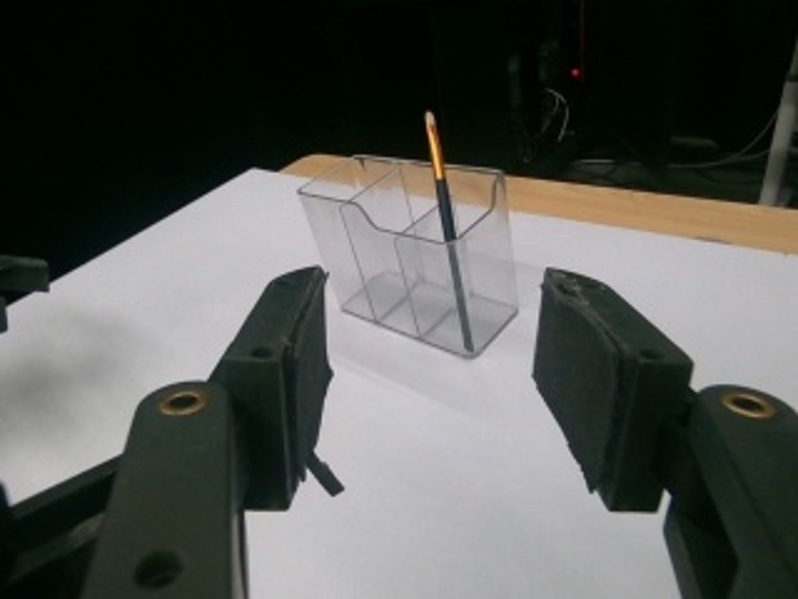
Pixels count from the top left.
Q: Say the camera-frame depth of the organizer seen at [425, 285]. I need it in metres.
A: That's 0.324 m.
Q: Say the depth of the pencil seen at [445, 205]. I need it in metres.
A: That's 0.333 m.
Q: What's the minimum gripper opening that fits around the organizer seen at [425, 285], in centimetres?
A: 13.5 cm, roughly.
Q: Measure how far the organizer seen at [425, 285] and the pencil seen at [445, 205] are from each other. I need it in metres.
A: roughly 0.052 m
